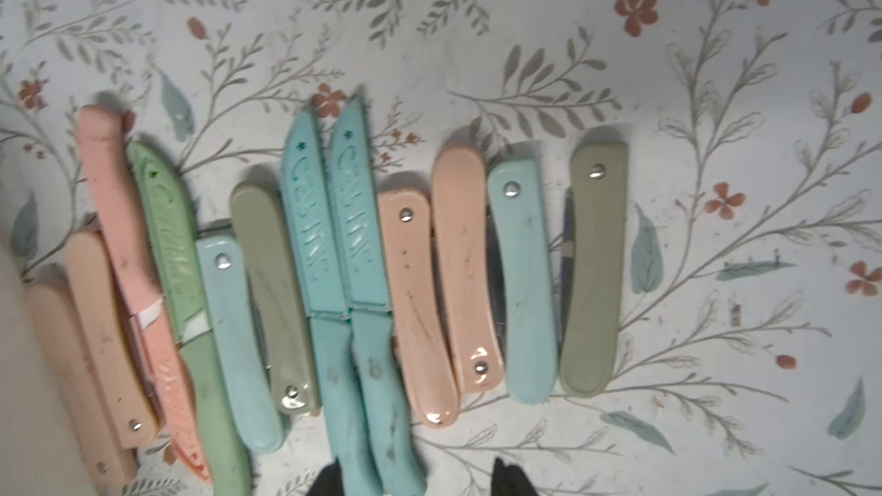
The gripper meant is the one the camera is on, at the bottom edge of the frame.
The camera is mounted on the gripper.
[INFO] L/R offset from the jaws to the teal handles near (380, 418): 2 cm left.
[INFO] fingertips to the teal handles near (380, 418) along approach axis: 8 cm.
